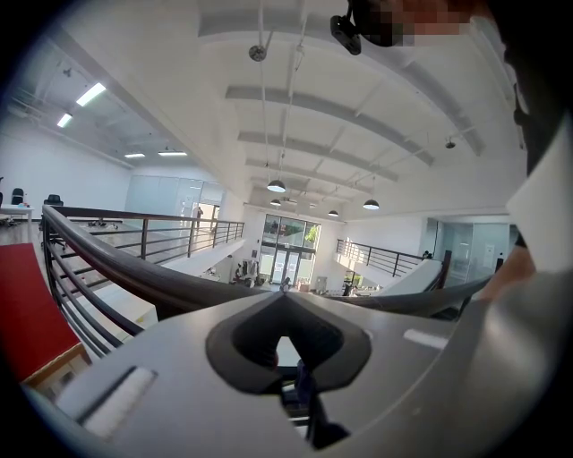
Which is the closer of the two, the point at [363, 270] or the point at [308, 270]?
The point at [363, 270] is closer to the camera.
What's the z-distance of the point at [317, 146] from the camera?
3.39 meters.
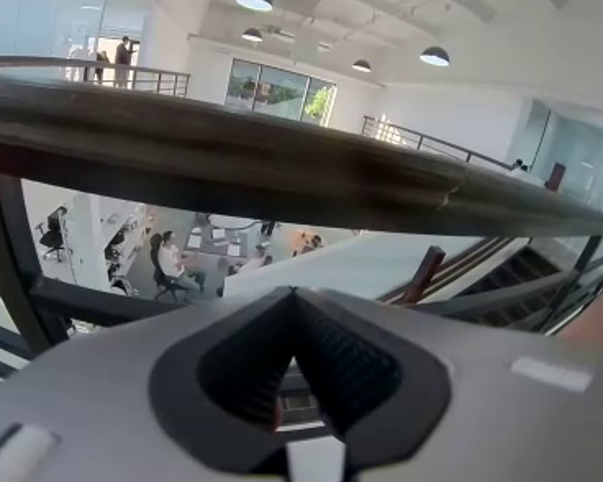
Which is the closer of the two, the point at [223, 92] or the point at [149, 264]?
The point at [149, 264] is closer to the camera.
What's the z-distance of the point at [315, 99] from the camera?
6.18 meters.
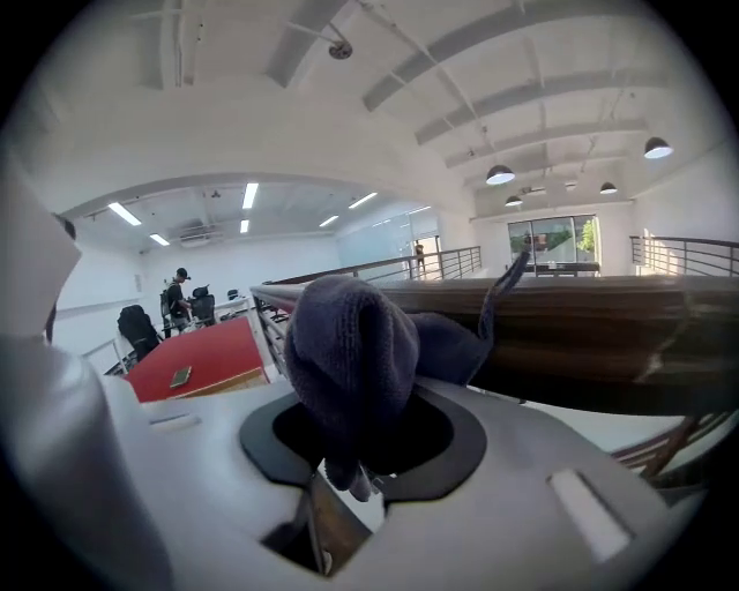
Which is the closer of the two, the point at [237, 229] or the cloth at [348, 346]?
The cloth at [348, 346] is closer to the camera.
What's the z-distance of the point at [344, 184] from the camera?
2.00 meters.
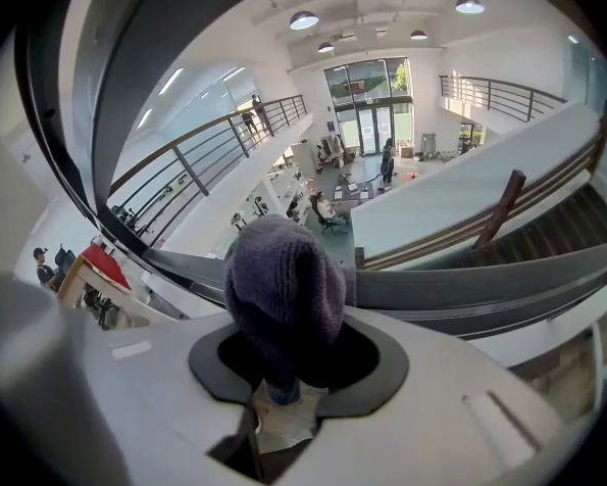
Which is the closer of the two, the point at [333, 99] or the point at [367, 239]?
The point at [367, 239] is closer to the camera.
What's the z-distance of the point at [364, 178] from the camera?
5.14 meters.
